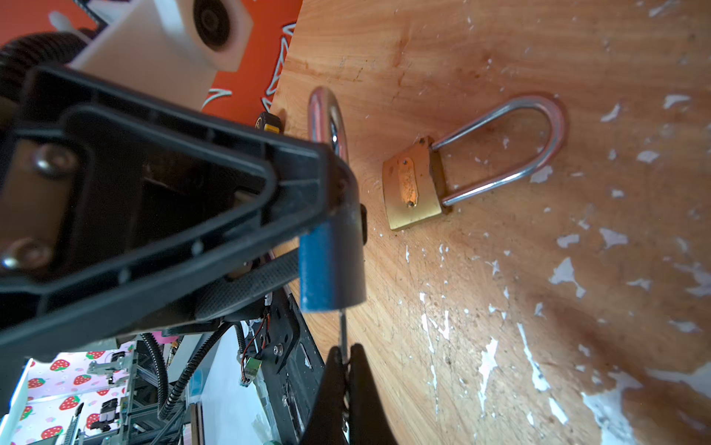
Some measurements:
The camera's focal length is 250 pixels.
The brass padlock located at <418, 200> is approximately 4 cm in width.
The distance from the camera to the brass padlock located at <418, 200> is 18 cm.
